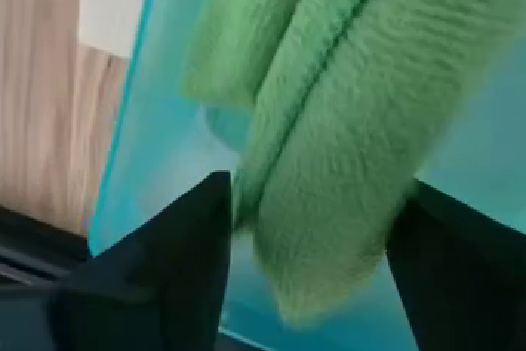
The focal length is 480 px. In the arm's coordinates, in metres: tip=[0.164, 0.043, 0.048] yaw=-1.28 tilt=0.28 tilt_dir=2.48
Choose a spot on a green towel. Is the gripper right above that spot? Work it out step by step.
Green towel: pixel (383, 39)
Going straight down, the gripper lands at: (301, 192)
Offset right in the image ≈ 0.013 m
Offset up in the image ≈ 0.040 m
Image right, in the arm's axes = (cos(yaw), sin(yaw)) = (cos(-1.28), sin(-1.28)) = (0.287, -0.958)
Image up, in the arm's axes = (-sin(yaw), cos(yaw)) = (0.958, 0.287)
Move = offset right · image right + offset up · image up = 0.013 · (0.287, -0.958) + 0.040 · (0.958, 0.287) = (0.042, -0.001) m
Goal = tip + move = (0.164, 0.043) + (0.042, -0.001) = (0.206, 0.042) m
Distance to move = √(0.042² + (-0.001)²) = 0.042 m
Lined up (within 0.02 m)? 0.042 ≥ 0.02, so no
